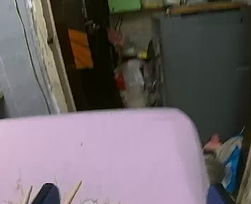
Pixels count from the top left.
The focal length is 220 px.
Prompt: What is the distance between the camera and the surface at (9, 74)?
Response: The camera is 27.4 inches from the surface at (9, 74).

Prompt: What's the z-distance of the surface at (139, 141) from the camera?
Response: I'd say 12.7 inches.

Prompt: How far into the scene is the surface at (55, 110), counting from the camera?
Response: I'd estimate 29.5 inches.

Prompt: how far away is the surface at (15, 148) from the camera in this shot
Response: About 14.0 inches.

Prompt: The surface at (90, 199) is how far from the camera?
Response: Estimated at 9.7 inches.

